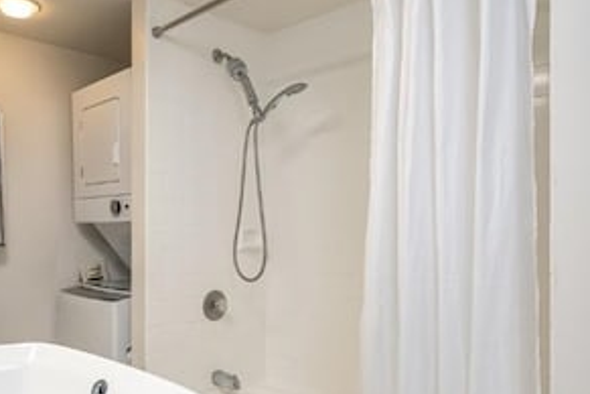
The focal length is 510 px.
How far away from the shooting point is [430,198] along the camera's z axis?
57.7 inches

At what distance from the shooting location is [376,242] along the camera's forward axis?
1517 millimetres

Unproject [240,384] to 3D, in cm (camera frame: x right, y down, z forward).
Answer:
(-27, 90, 238)

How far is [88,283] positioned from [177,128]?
103cm

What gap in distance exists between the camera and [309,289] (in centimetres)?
250

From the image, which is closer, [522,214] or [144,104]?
[522,214]

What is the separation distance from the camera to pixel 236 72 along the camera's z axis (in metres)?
2.46

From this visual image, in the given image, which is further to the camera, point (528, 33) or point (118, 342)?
point (118, 342)

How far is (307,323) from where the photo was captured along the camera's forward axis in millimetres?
2484

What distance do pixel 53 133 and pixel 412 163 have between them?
201 cm

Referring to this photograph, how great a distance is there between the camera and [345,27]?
2.43 meters

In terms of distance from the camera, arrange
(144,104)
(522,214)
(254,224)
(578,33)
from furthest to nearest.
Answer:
(254,224) > (144,104) > (522,214) > (578,33)

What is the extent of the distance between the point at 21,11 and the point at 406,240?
1.96 meters

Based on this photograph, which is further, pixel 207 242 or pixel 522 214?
pixel 207 242

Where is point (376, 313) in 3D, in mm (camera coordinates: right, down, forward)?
(218, 338, 1489)

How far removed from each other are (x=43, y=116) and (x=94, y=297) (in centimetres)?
102

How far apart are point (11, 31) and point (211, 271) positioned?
158 cm

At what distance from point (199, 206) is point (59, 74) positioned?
118 cm

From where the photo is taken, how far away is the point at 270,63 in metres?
2.67

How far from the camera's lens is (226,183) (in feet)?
8.03

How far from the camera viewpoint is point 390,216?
152cm

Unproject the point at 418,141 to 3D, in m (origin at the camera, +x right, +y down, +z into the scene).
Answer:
(0.32, -0.15, 1.49)

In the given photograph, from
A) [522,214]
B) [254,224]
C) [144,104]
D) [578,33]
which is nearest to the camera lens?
[578,33]
